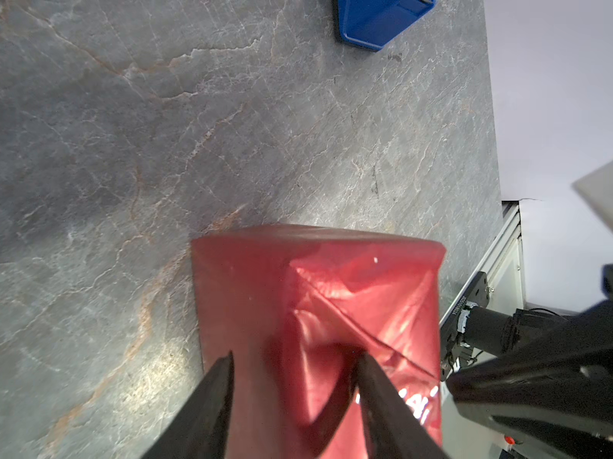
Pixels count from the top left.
### In the tool frame, what is the left/right and up/down move toward the gift box located at (x=308, y=295)? [millimeters]
right by 7 mm, up by 36 mm

### How far away does the gift box located at (x=308, y=295) sit from the point where this was shot? [millimeters]
77 mm

